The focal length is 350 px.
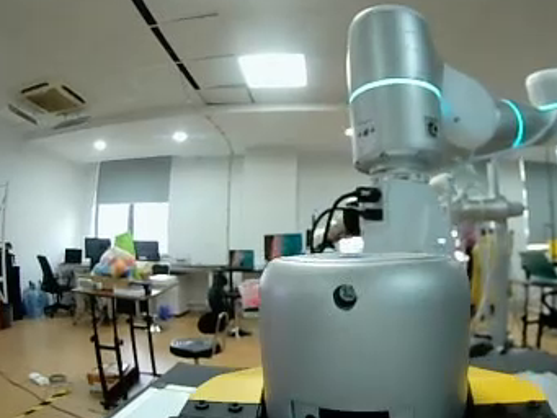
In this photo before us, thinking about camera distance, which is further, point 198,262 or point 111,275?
point 198,262

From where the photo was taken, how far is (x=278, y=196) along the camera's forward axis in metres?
5.070

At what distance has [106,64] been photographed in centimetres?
282.9

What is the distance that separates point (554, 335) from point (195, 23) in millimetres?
4196

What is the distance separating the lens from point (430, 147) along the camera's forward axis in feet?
0.984

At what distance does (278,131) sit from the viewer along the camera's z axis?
14.759 feet

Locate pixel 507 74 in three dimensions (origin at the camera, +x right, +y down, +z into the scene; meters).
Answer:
(2.103, -1.361, 2.615)

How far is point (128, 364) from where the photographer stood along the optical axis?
8.043ft

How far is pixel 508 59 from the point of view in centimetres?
238.4

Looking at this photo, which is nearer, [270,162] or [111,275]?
[111,275]

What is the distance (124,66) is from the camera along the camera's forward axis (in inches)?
114.23

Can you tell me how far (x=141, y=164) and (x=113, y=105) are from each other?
181.0 cm

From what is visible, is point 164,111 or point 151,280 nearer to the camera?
point 151,280

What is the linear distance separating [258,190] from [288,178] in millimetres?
465

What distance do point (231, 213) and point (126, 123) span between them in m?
2.042

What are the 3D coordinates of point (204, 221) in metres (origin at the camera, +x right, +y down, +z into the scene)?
(-1.129, 0.176, 5.201)

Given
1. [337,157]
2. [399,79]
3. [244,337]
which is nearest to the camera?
[399,79]

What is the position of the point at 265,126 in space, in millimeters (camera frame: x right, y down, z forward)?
(-195, -1040, 4343)

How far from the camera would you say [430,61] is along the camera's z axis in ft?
1.040

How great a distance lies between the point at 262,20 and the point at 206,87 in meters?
1.287

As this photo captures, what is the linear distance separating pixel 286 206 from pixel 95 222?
11.175ft

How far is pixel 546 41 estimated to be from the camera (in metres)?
1.958

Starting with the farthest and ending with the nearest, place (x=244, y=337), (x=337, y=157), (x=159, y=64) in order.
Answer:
1. (x=337, y=157)
2. (x=244, y=337)
3. (x=159, y=64)
